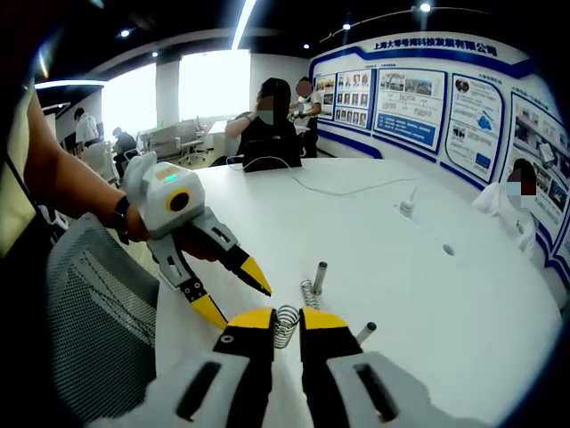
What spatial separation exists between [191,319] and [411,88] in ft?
9.248

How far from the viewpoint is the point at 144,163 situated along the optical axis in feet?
0.470

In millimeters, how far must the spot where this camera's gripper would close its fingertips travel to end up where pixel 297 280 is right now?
155

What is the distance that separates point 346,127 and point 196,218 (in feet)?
11.698

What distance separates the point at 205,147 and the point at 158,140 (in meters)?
1.252

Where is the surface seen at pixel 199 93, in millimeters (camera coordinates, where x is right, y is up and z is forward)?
(-2006, 2899, 3210)

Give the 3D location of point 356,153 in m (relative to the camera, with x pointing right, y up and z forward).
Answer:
(1.229, 1.190, 3.053)

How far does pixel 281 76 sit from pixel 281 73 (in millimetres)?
78

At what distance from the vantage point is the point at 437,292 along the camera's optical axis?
23.8cm

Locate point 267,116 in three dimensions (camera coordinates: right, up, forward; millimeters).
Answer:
(-100, 512, 821)

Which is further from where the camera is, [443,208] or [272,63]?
[272,63]

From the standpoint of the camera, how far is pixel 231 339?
0.216ft

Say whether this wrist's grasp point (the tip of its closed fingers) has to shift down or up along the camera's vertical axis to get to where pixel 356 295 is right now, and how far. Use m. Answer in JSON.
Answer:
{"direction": "down", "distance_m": 0.051}

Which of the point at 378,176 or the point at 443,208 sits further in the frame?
the point at 378,176

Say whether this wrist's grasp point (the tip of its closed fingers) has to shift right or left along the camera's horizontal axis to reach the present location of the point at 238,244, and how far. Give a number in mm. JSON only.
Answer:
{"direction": "left", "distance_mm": 63}

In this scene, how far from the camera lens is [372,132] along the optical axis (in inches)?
99.30

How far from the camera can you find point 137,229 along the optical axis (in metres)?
0.185

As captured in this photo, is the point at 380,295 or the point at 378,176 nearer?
the point at 380,295

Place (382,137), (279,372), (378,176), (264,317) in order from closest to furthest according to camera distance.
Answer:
(264,317) < (279,372) < (378,176) < (382,137)

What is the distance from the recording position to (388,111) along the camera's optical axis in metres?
2.063

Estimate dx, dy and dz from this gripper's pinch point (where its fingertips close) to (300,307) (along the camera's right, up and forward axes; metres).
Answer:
(0.013, -0.056, 0.110)

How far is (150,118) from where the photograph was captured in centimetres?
301.5

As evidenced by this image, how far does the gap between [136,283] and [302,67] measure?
5.308m

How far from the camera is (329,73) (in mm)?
3038

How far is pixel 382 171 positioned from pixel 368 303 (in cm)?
72.1

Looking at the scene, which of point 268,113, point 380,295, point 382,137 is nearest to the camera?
point 380,295

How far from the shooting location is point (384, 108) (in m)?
2.122
